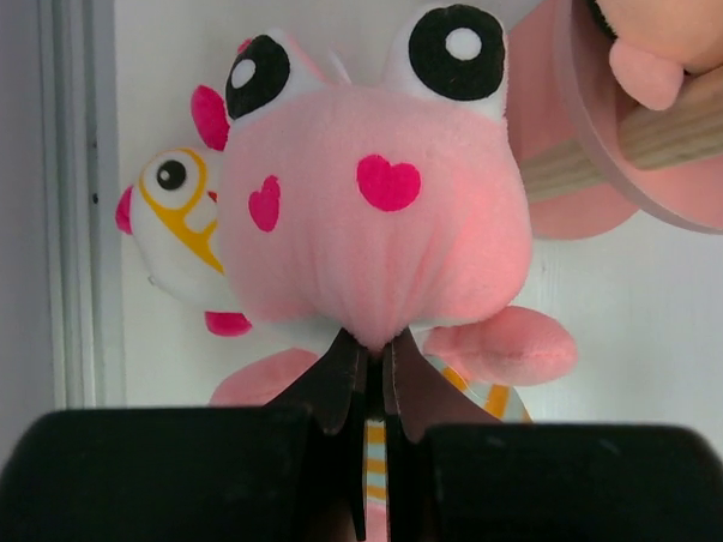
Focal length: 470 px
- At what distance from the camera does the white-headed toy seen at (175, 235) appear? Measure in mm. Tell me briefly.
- The white-headed toy seen at (175, 235) sits 300 mm from the camera.
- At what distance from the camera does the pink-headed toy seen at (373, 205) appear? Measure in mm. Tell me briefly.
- The pink-headed toy seen at (373, 205) sits 112 mm from the camera.
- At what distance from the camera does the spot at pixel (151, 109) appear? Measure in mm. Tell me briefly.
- The spot at pixel (151, 109) sits 372 mm from the camera.
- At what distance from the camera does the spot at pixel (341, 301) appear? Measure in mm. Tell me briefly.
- The spot at pixel (341, 301) sits 117 mm from the camera.
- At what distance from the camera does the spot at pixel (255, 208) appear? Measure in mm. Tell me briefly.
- The spot at pixel (255, 208) sits 127 mm from the camera.
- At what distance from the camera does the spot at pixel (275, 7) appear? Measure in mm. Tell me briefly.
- The spot at pixel (275, 7) sits 376 mm from the camera.
